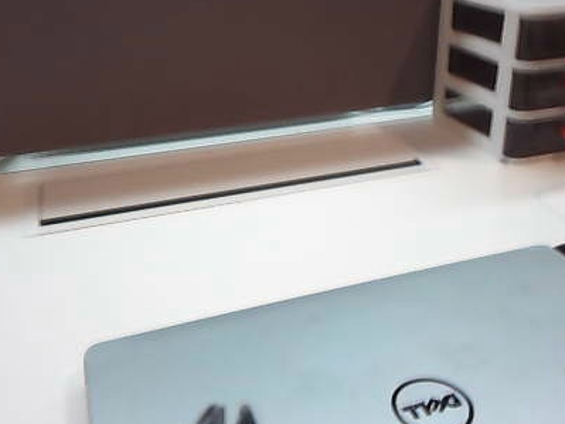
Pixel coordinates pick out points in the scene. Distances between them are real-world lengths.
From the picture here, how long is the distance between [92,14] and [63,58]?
0.052 m

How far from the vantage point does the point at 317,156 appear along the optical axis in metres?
0.686

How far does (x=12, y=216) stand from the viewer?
579 mm

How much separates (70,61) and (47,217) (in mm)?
161

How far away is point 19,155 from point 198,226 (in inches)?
9.41

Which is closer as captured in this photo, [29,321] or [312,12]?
[29,321]

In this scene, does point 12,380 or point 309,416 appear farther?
point 12,380

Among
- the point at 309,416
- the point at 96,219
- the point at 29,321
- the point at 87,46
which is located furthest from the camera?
the point at 87,46

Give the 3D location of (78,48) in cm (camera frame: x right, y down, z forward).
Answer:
(-19.9, -15.9, 62.4)

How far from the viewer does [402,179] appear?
626mm

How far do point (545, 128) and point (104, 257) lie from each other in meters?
0.440

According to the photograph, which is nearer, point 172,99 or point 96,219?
point 96,219

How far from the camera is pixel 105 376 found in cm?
35.3

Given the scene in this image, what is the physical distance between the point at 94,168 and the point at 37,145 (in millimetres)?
60

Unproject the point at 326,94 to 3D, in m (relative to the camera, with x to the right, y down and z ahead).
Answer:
(0.051, -0.136, 0.734)

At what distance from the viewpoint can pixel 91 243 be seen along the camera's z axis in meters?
0.529

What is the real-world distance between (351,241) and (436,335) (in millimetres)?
153

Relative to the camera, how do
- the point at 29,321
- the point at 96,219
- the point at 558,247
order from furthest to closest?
the point at 96,219
the point at 558,247
the point at 29,321

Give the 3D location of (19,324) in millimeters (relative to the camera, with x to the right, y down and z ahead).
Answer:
(-173, 73, 433)

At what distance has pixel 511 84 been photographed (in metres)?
0.617

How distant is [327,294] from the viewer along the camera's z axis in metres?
0.415

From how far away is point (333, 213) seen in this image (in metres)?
0.564

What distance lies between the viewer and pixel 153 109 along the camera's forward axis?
26.70 inches
